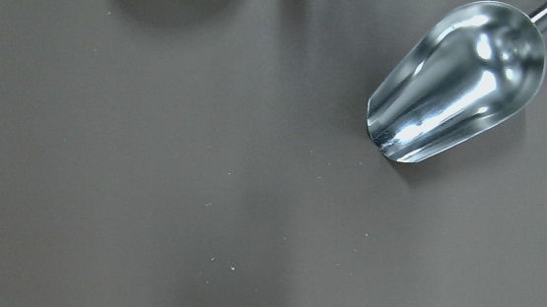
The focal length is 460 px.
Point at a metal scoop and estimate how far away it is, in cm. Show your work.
Location: (474, 72)
Opposite edges: (446, 17), (524, 105)
Span in pixels = √((524 − 446)² + (105 − 17)²) = 118 px
Real span ≈ 9.5 cm
Depth = focal length × real span / span in pixels = 460 × 9.5 / 118 = 37.0 cm
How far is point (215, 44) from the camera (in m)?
0.408
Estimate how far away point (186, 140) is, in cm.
40.2
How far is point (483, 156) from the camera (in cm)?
39.0
